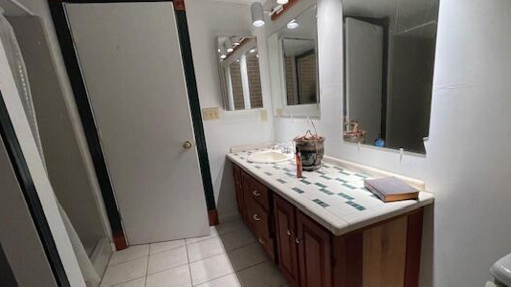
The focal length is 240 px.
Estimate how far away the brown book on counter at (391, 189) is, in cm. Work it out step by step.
Endpoints: (364, 181), (418, 197)
True span ≈ 27.2 cm
Span in pixels = √((418 - 364)² + (197 - 181)²) = 56 px
Depth = focal length × true span / span in pixels = 240 × 27.2 / 56 = 116.6 cm
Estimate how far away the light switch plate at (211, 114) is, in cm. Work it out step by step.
Endpoints: (202, 113), (219, 113)
True span ≈ 17.7 cm
Span in pixels = 219 - 202 = 17 px
Depth = focal length × true span / span in pixels = 240 × 17.7 / 17 = 249.9 cm
